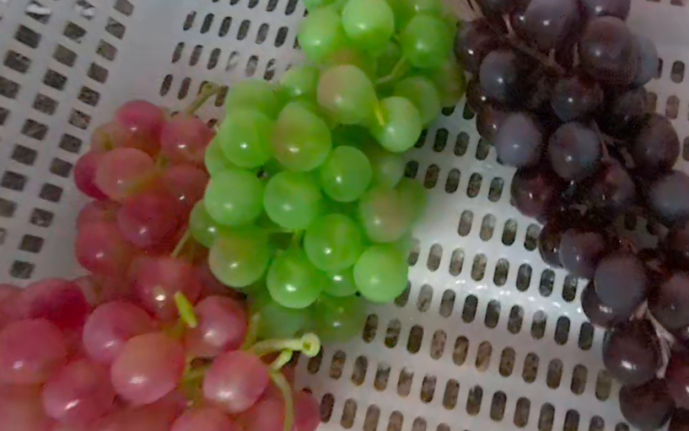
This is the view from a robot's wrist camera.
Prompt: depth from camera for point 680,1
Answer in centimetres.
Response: The depth is 20.4 centimetres.

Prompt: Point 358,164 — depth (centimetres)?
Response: 19.9 centimetres.

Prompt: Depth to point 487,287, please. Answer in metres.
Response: Roughly 0.224 metres from the viewpoint.

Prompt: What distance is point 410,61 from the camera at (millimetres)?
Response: Roughly 219 millimetres from the viewpoint.

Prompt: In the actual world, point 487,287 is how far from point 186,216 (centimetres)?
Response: About 11.4 centimetres apart.

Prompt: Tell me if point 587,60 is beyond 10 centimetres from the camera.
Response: yep

